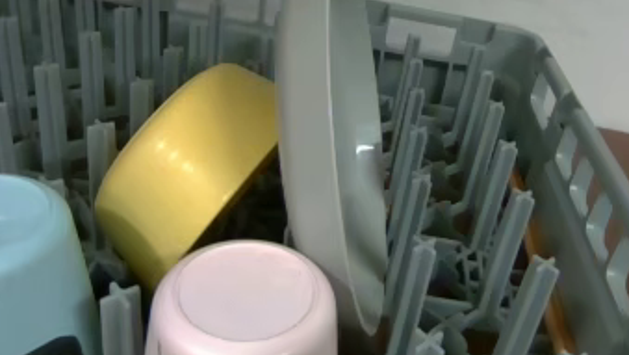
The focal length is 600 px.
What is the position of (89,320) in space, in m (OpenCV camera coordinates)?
(-0.083, 0.053, 0.238)

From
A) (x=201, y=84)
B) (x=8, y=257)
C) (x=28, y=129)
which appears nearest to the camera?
(x=8, y=257)

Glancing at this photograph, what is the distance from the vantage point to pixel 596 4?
1.795 feet

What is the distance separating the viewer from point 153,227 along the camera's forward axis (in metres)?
0.26

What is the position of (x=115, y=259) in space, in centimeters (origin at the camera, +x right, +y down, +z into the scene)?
(-9.7, 4.0, 31.3)

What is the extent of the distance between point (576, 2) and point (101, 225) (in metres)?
0.48

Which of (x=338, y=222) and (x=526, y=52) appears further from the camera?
(x=526, y=52)

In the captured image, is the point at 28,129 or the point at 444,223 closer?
the point at 444,223

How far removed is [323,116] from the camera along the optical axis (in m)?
0.20

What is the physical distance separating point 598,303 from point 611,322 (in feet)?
0.06

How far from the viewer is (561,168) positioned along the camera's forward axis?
0.38 m

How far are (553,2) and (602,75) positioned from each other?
9.4 cm

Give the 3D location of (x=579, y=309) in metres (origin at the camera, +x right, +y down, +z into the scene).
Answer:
(0.142, 0.071, 0.311)

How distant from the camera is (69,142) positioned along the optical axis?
1.407ft

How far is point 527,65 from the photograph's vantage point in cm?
49.1

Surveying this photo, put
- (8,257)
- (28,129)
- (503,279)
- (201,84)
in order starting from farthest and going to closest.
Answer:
(28,129) > (503,279) > (201,84) > (8,257)

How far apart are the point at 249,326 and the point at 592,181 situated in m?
0.25

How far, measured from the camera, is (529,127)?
0.46 meters

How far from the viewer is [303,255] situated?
8.50 inches

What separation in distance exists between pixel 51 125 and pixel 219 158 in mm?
164

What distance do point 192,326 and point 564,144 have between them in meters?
0.29

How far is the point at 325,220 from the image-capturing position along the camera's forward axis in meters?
0.21

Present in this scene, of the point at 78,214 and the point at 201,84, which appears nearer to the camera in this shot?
the point at 201,84
